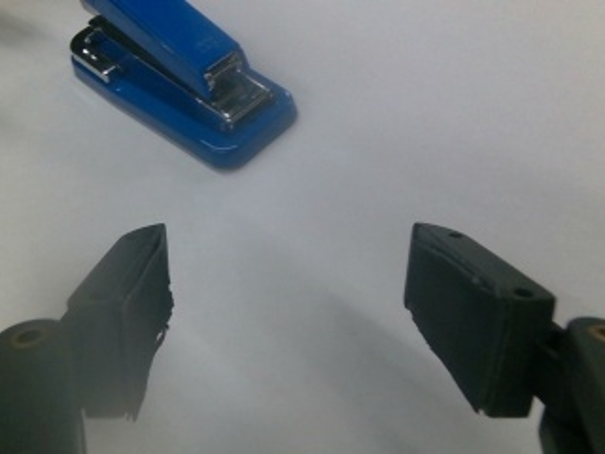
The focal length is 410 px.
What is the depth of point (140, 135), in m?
0.20
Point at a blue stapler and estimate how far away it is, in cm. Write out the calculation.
Location: (163, 63)
Edges: (142, 120), (214, 25)
Size in pixels = √((214 − 142)² + (120 − 25)²) = 119 px
Real size ≈ 5.4 cm
Distance from the camera = focal length × real size / size in pixels = 410 × 5.4 / 119 = 18.6 cm
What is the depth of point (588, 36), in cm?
18.9
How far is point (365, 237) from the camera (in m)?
0.15
